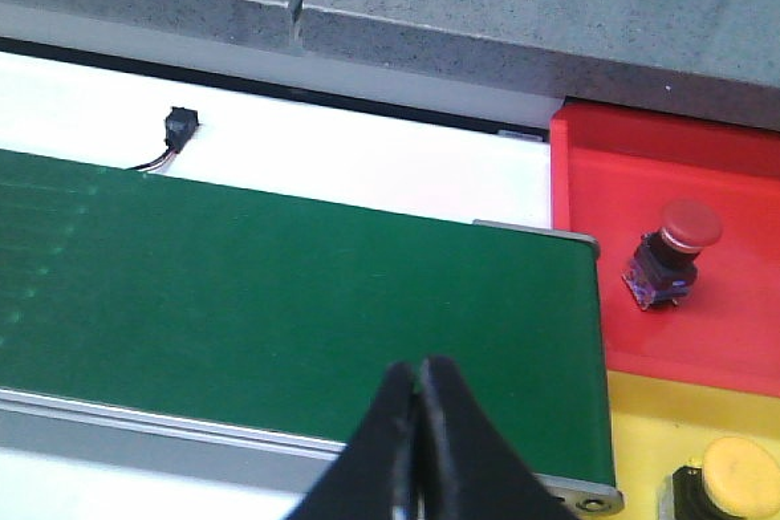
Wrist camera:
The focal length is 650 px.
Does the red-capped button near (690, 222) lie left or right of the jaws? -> right
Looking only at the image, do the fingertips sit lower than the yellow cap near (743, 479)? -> no
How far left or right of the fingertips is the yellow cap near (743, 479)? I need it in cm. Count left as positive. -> -14.6
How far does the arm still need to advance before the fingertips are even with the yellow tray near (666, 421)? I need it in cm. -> 22.0
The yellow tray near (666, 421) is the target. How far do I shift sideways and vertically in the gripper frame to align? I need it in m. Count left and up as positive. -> [-0.146, -0.167]
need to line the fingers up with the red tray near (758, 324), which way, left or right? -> right
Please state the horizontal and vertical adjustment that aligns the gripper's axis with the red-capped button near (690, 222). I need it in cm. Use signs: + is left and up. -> [-16.5, -6.1]
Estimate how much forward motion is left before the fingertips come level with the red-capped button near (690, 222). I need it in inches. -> 10.6
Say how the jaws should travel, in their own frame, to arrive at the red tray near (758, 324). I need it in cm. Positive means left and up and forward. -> [-23.0, -14.0, 28.9]
